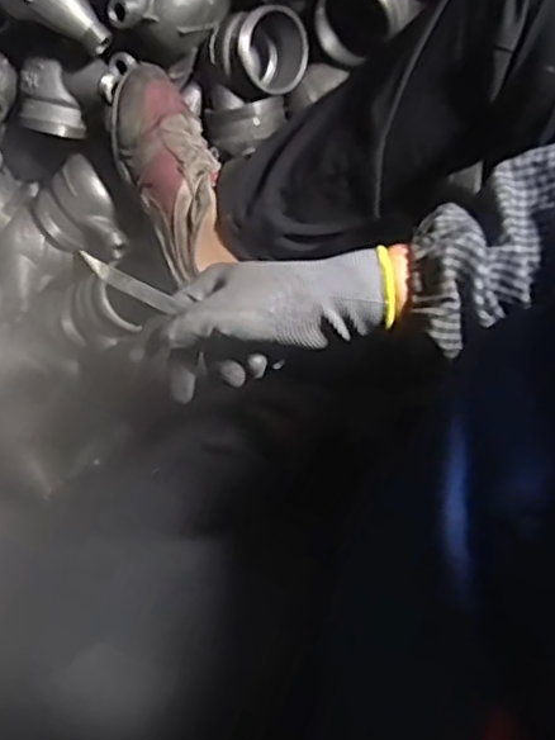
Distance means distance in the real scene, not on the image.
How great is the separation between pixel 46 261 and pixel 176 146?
18.6 centimetres

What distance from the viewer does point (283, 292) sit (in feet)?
1.428

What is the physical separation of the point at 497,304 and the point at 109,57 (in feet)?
1.439

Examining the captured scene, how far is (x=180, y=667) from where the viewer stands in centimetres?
43.1

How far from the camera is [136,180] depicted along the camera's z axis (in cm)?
62.7

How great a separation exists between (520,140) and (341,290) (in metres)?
0.162

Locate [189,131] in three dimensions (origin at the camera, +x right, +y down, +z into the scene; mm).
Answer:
(-78, -208, 623)

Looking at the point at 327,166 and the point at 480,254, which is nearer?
the point at 480,254

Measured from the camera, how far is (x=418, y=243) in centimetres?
43.2

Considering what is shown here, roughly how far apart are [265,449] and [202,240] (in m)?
0.180

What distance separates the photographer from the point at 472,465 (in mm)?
311

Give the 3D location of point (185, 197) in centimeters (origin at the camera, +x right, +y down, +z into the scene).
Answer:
(-7.9, -14.6, 60.3)

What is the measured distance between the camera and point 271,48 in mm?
708

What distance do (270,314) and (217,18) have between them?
0.348 metres

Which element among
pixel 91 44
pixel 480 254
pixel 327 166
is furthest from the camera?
pixel 91 44

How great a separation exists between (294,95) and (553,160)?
339 millimetres

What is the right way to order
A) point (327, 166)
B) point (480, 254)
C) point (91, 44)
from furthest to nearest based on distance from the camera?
1. point (91, 44)
2. point (327, 166)
3. point (480, 254)

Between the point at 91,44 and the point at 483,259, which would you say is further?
the point at 91,44

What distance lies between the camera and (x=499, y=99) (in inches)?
18.10

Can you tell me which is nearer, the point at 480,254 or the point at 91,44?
the point at 480,254

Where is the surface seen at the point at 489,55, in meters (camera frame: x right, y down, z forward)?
(0.118, -0.180, 0.433)

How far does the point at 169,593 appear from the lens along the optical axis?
44.2 centimetres

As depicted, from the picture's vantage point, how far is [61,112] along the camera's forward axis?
2.111 ft
